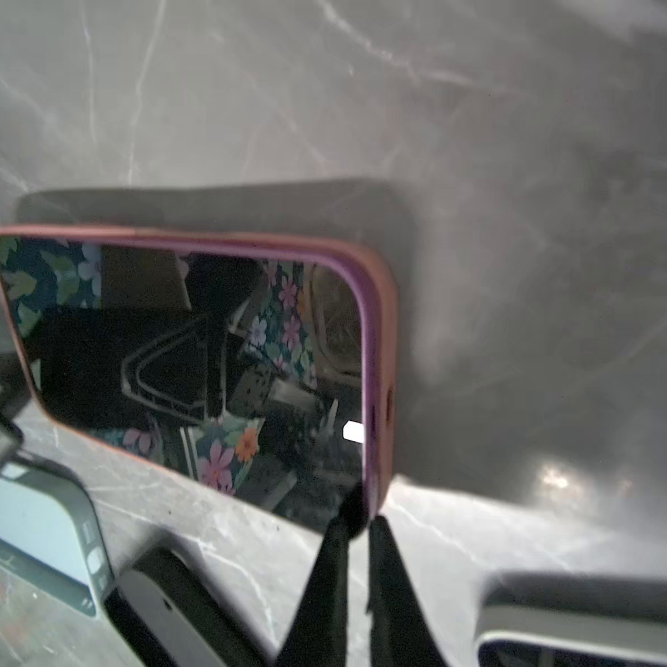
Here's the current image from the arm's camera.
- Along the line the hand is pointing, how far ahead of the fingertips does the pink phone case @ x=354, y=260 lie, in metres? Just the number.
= 0.019
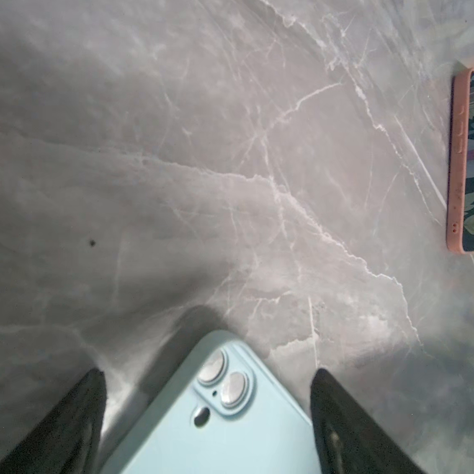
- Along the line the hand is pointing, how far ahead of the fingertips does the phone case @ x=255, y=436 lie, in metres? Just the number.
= 0.017
